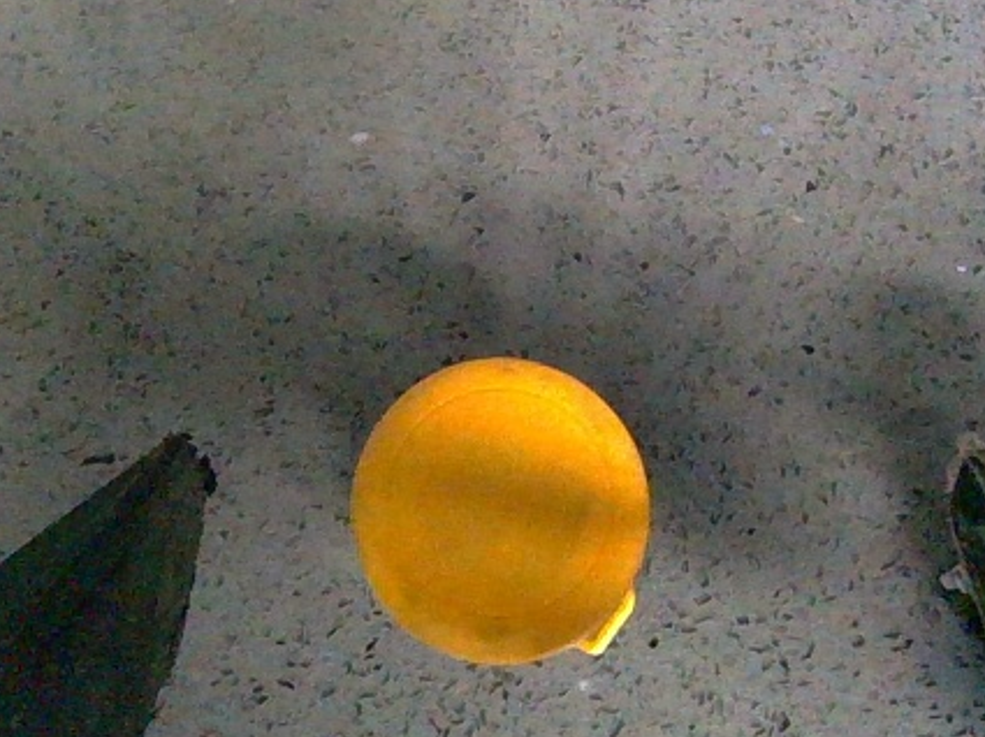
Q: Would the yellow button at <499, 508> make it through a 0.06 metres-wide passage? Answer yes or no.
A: yes
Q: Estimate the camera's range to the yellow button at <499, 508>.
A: about 10.9 centimetres
